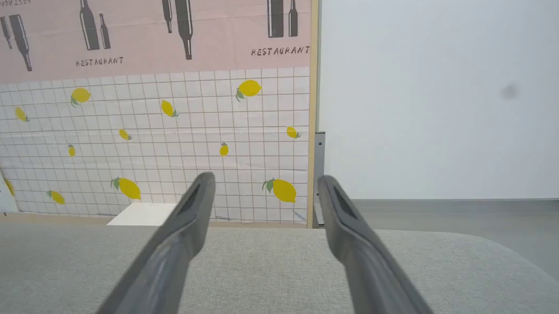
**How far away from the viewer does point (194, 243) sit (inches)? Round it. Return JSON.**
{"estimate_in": 3}

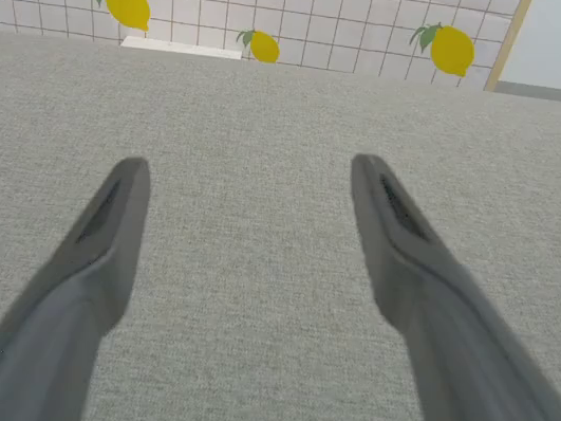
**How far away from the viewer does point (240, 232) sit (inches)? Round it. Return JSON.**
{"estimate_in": 10}

